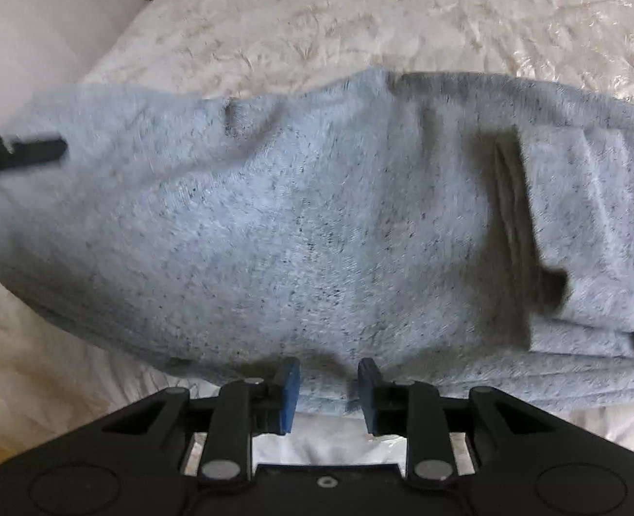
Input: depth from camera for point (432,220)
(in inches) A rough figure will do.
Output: 8 inches
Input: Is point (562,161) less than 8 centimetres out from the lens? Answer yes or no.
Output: no
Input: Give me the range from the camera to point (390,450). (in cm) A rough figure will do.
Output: 14 centimetres
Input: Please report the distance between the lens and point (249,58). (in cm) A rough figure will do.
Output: 36 centimetres
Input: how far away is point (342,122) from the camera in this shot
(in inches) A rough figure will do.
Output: 10 inches
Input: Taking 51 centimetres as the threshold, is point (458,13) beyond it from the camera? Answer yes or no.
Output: no
